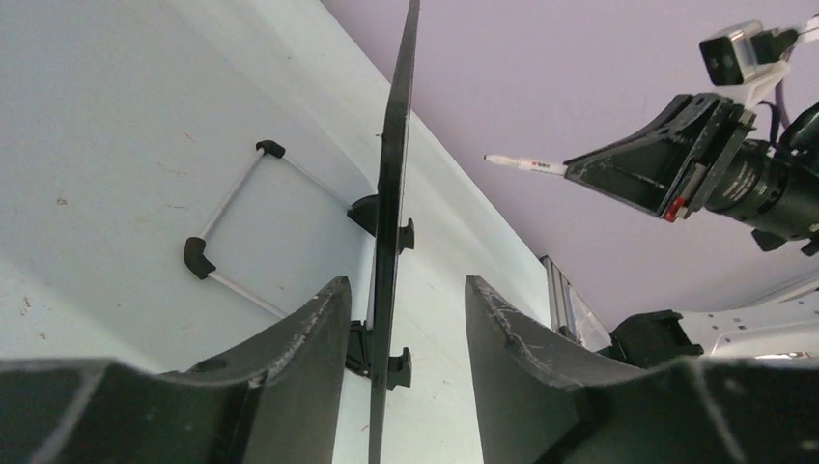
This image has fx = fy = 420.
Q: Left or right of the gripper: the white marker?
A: right
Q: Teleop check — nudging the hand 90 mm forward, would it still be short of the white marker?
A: yes
